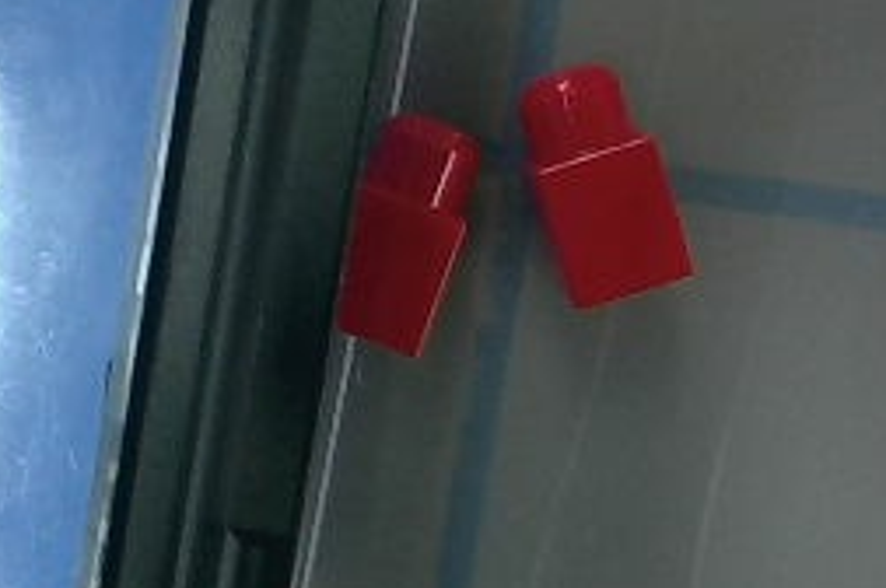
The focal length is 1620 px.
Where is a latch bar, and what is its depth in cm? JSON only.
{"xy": [257, 180], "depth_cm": 27.3}
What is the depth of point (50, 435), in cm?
46.1
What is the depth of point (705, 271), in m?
0.448
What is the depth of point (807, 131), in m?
0.439
